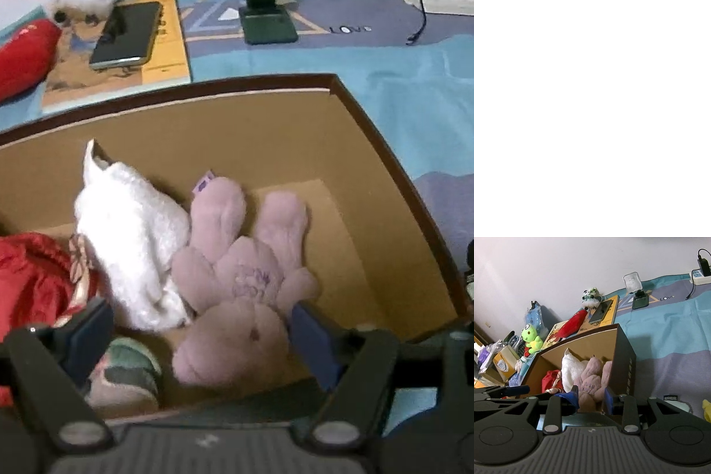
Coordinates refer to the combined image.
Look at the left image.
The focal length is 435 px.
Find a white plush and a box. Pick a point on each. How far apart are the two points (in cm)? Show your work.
White plush: at (133, 241), depth ≈ 26.3 cm
Box: at (390, 165), depth ≈ 24.1 cm
Difference across the image ≈ 16.0 cm
Depth difference = 26.3 − 24.1 = 2.2 cm
Total distance = √(difference across the image² + depth difference²) = √(16.0² + 2.2²) = 16.2 cm
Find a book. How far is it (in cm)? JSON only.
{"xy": [162, 66], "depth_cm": 48.4}
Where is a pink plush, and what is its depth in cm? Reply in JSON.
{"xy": [239, 281], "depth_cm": 26.4}
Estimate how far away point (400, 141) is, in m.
0.39
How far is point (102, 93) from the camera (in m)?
0.46
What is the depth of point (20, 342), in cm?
8.6
